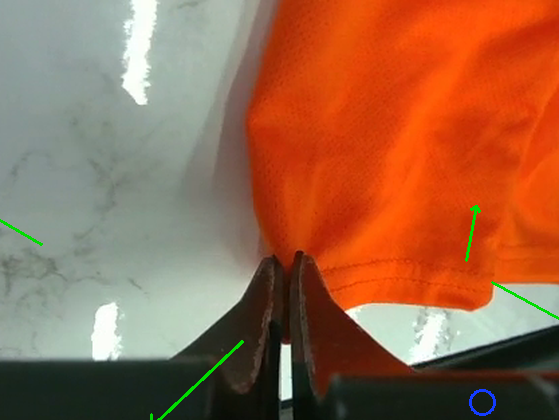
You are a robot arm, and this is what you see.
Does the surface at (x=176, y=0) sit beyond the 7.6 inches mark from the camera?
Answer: no
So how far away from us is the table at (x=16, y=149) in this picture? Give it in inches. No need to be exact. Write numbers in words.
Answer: five inches
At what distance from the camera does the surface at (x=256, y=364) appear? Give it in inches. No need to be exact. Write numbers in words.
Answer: three inches
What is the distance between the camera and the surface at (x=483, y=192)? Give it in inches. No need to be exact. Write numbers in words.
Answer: seven inches
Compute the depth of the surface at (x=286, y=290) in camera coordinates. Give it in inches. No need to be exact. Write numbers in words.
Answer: five inches
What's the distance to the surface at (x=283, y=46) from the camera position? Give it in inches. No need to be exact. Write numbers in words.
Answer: five inches
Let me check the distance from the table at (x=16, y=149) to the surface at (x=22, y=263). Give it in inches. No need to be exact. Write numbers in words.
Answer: one inch
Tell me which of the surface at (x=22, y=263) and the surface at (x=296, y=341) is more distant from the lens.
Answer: the surface at (x=22, y=263)
